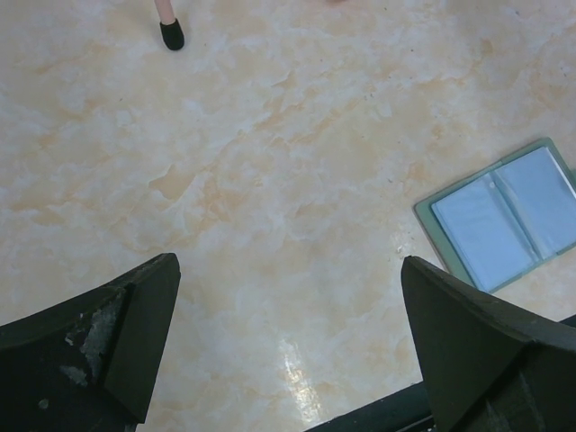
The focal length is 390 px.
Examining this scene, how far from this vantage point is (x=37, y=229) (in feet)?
1.12

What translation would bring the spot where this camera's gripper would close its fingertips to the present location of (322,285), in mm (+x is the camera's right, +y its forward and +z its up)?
(31, 199, -43)

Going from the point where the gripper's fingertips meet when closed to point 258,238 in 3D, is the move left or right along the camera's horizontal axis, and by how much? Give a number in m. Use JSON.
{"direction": "left", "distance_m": 0.026}

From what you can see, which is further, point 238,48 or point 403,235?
point 238,48

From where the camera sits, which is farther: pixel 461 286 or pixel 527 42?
pixel 527 42

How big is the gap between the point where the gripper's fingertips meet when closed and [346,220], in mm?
219

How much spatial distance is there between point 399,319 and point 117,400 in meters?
0.29

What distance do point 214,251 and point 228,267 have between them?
0.062 ft

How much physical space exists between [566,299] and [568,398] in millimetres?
374

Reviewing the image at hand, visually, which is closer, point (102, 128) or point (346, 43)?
point (102, 128)

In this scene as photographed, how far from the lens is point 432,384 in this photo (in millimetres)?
117

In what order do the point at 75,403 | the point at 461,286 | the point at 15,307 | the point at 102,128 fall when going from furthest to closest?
the point at 102,128 → the point at 15,307 → the point at 461,286 → the point at 75,403

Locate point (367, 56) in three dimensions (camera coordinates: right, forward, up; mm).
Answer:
(81, 393, 162)

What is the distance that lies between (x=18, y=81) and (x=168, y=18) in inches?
6.17

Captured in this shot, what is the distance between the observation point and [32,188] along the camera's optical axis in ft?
1.14

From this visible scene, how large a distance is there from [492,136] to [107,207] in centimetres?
37.5

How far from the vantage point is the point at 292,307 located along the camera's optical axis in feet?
1.13

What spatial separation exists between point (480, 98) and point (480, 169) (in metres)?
0.07

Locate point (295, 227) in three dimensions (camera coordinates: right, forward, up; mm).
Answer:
(7, 357, -10)

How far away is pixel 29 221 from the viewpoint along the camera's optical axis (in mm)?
341

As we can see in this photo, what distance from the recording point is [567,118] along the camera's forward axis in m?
0.40

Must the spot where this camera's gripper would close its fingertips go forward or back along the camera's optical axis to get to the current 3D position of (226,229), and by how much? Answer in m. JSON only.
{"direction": "forward", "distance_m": 0.203}

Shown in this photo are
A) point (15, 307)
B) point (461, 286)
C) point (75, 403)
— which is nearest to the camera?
point (75, 403)

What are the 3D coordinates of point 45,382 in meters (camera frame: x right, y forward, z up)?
(-0.044, 0.070, -0.030)

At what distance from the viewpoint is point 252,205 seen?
0.36 metres

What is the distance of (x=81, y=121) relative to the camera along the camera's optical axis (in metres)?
0.36

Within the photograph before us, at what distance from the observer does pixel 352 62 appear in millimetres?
391
